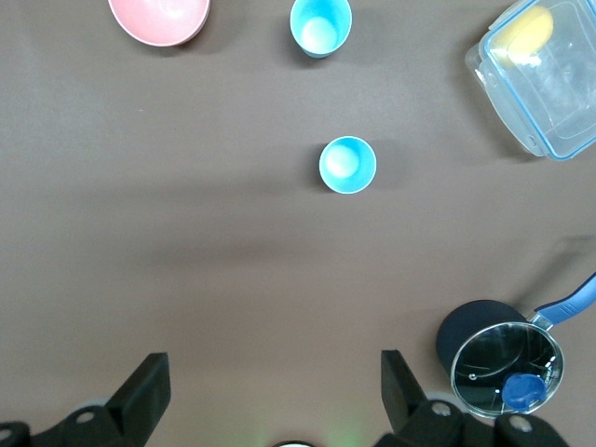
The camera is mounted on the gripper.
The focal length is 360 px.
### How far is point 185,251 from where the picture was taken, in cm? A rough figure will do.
61cm

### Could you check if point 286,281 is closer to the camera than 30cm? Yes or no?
no

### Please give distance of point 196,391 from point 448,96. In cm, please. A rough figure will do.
67cm

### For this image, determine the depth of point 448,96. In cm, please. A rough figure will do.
53cm

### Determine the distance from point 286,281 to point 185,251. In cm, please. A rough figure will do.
18cm

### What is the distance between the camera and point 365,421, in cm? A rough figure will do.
68cm

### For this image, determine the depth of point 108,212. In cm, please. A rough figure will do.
59cm

